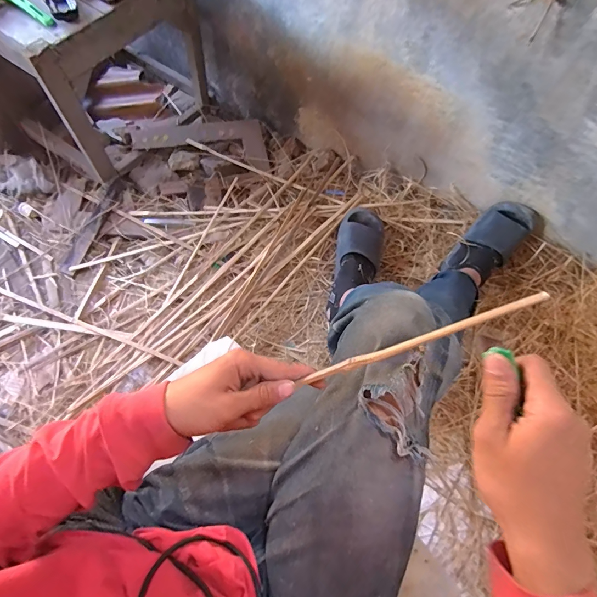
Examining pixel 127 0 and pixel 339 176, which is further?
pixel 339 176

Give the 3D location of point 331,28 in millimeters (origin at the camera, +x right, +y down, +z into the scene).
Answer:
(75, -610, 834)

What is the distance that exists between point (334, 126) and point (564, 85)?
573 mm

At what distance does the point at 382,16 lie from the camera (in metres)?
0.752

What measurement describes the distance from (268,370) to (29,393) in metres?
0.783

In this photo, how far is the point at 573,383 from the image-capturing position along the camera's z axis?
0.833 metres

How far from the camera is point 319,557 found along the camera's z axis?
0.367 metres

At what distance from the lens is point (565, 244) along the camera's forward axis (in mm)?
947

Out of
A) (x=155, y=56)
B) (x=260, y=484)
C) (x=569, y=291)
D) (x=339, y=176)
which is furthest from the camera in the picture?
(x=155, y=56)

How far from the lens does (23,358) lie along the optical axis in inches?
34.50

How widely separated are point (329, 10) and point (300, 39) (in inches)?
4.17

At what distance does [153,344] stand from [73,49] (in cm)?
62.4

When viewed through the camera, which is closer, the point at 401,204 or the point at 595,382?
the point at 595,382

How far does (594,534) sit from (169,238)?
3.862 feet

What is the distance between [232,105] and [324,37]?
1.557 feet

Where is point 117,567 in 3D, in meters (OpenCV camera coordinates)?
(-0.179, 0.267, 0.366)

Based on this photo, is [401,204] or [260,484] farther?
[401,204]

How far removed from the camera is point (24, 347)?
0.885 m

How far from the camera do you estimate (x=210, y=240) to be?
1006 mm

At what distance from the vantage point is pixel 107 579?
354 millimetres

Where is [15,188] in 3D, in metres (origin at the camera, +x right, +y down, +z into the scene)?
(-0.778, -0.302, 1.016)

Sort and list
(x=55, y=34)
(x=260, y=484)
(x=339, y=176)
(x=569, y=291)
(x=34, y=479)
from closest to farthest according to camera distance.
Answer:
(x=34, y=479), (x=260, y=484), (x=55, y=34), (x=569, y=291), (x=339, y=176)

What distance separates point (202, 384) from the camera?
1.078 ft
